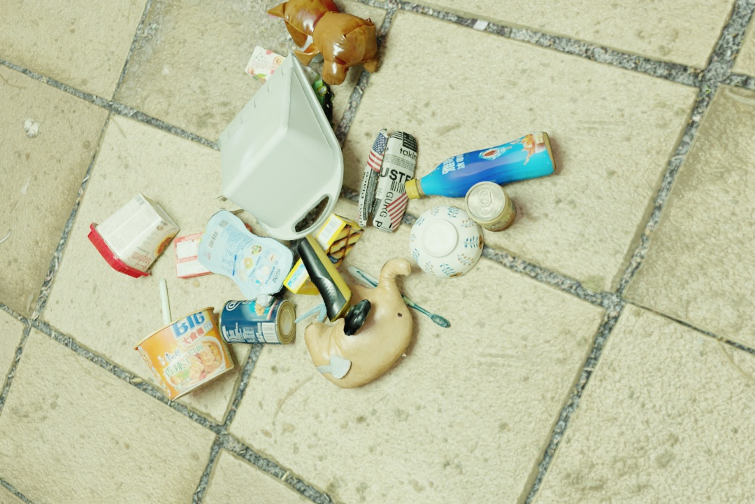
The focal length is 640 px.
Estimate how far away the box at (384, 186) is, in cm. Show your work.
Opposite edges: (400, 131), (377, 228)
Actual span ≈ 16.0 cm
Span in pixels = √((400 − 377)² + (228 − 131)²) = 100 px
Distance from the camera = focal length × actual span ÷ span in pixels = 640 × 16.0 ÷ 100 = 102.4 cm
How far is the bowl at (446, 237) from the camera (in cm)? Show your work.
Opposite edges: (409, 242), (483, 242)
Actual span ≈ 11.3 cm
Span in pixels = 483 − 409 = 74 px
Distance from the camera = focal length × actual span ÷ span in pixels = 640 × 11.3 ÷ 74 = 97.7 cm
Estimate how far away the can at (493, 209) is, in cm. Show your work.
Opposite edges: (465, 206), (515, 207)
Actual span ≈ 7.2 cm
Span in pixels = √((515 − 465)² + (207 − 206)²) = 50 px
Distance from the camera = focal length × actual span ÷ span in pixels = 640 × 7.2 ÷ 50 = 92.2 cm
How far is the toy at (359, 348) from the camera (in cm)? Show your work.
Opposite edges: (310, 356), (411, 265)
Actual span ≈ 21.2 cm
Span in pixels = √((411 − 310)² + (356 − 265)²) = 136 px
Distance from the camera = focal length × actual span ÷ span in pixels = 640 × 21.2 ÷ 136 = 99.8 cm
